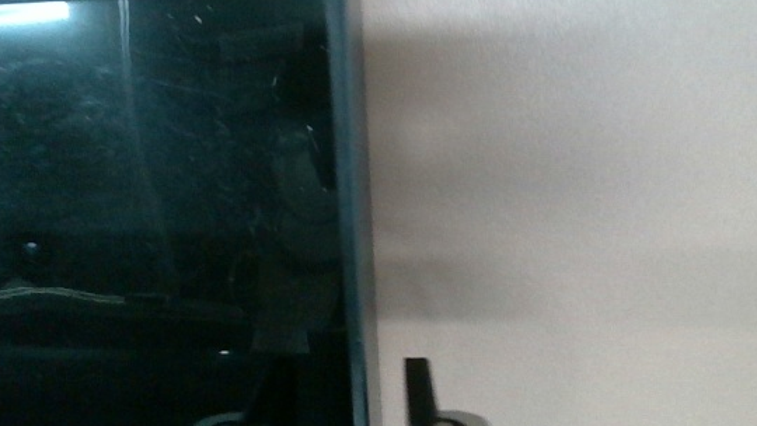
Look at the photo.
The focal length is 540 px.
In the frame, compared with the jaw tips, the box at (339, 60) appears higher.
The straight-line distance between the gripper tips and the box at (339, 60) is 4.0 inches.
